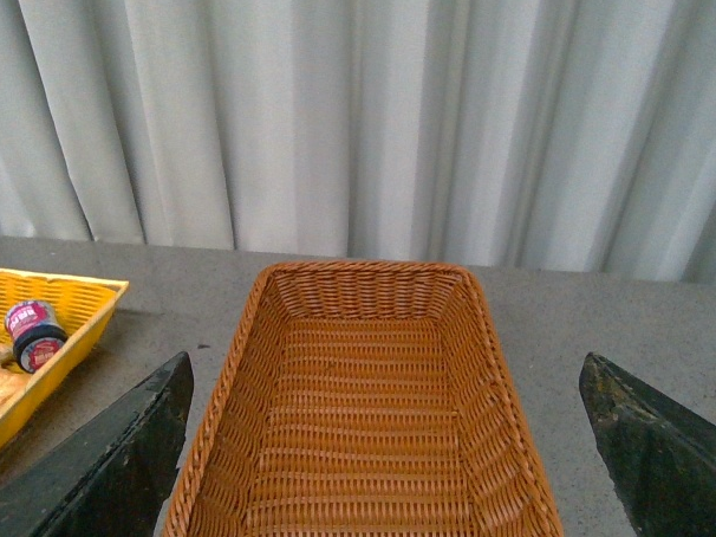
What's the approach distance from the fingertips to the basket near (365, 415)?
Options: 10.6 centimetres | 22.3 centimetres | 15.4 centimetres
22.3 centimetres
